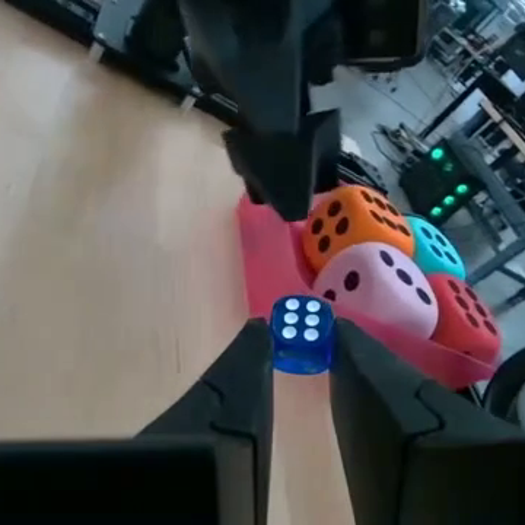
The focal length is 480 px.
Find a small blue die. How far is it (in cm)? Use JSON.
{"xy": [302, 334], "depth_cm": 10.1}
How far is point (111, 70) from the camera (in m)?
0.485
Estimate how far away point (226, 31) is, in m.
0.185
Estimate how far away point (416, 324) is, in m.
0.374
